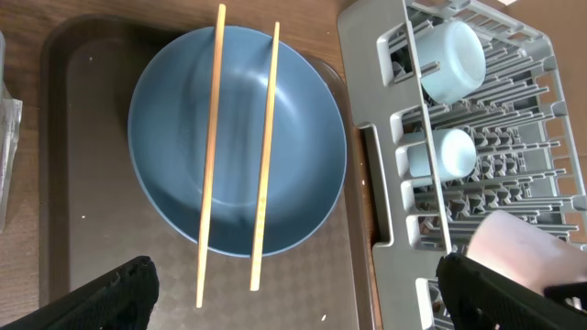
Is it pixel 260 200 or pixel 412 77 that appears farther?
pixel 412 77

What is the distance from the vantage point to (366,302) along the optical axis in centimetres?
34.8

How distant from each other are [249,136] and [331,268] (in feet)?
0.573

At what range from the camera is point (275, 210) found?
11.78 inches

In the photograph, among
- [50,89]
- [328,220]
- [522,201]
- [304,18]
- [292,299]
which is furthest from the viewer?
[522,201]

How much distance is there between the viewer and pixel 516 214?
0.578 metres

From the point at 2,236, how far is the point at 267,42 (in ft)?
0.820

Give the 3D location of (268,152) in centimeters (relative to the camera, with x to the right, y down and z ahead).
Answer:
(-2.3, -1.1, 25.2)

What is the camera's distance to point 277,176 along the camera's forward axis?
0.314 m

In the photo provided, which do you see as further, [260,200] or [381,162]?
[381,162]

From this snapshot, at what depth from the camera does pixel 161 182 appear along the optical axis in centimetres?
24.3

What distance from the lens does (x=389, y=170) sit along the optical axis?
0.352m

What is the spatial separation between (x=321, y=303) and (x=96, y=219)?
233 millimetres

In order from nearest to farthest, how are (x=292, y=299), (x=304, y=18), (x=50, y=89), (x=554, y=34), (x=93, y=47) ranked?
(x=50, y=89), (x=93, y=47), (x=292, y=299), (x=304, y=18), (x=554, y=34)

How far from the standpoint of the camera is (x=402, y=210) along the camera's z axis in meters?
0.342

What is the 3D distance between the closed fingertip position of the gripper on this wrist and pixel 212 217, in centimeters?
18.7

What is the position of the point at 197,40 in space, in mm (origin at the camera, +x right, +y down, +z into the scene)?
(-83, -106, 252)

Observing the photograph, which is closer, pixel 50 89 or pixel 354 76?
pixel 50 89

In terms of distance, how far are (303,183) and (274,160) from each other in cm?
3.9

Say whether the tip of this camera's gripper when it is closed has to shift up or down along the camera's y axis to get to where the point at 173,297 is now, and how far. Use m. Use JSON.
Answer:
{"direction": "down", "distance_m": 0.076}

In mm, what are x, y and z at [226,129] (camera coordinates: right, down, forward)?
(-68, -35, 292)

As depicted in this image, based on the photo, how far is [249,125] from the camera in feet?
1.005

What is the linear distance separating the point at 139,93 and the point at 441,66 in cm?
35.4

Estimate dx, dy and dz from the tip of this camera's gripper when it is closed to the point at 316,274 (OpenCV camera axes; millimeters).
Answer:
(24, 86, 231)

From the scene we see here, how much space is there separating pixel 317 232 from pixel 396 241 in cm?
9.6

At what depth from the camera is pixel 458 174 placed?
0.330 meters

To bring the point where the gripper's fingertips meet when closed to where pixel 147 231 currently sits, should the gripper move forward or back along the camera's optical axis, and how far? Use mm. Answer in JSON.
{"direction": "forward", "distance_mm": 148}
